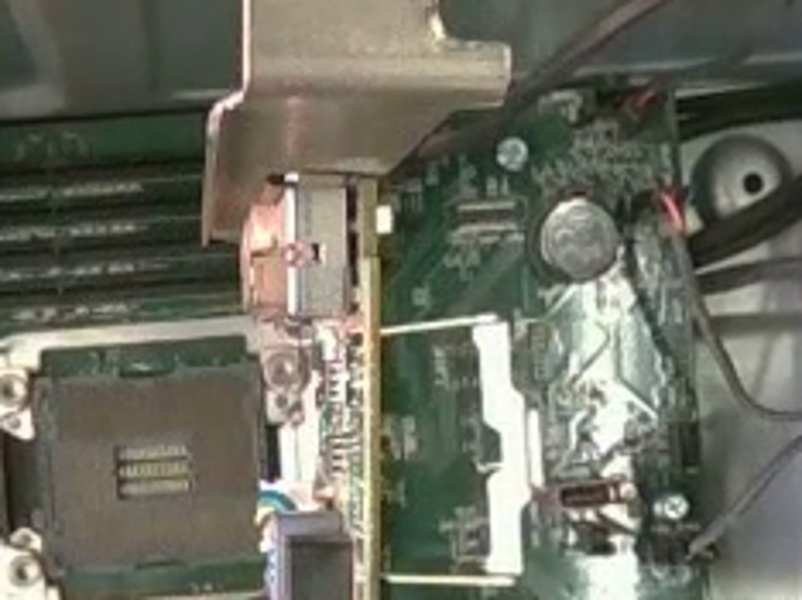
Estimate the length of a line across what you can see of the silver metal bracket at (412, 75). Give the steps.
True size ≈ 2.4 cm
Endpoints: (245, 75), (508, 75)
Size in the image = 508 - 245 = 263 px
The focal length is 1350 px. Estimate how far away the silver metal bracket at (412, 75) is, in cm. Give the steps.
Depth = focal length * true size / size in the image = 1350 * 2.4 / 263 = 12.3 cm
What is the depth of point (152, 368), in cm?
34.8
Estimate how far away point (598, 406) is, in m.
0.349
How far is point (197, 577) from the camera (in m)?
0.349
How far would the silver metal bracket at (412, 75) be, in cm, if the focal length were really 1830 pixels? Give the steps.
Depth = focal length * true size / size in the image = 1830 * 2.4 / 263 = 16.7 cm
